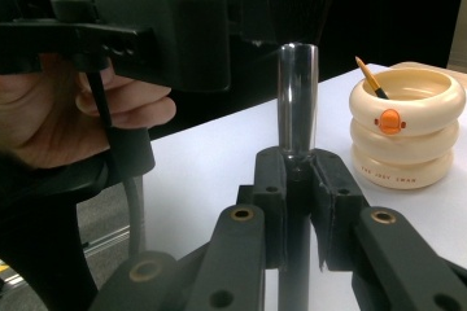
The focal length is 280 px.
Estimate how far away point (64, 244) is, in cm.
37.2
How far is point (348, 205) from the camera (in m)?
0.07
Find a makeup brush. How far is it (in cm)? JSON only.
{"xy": [372, 82], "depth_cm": 29.1}
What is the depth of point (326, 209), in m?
0.07
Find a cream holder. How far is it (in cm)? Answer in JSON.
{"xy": [404, 128], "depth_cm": 24.2}
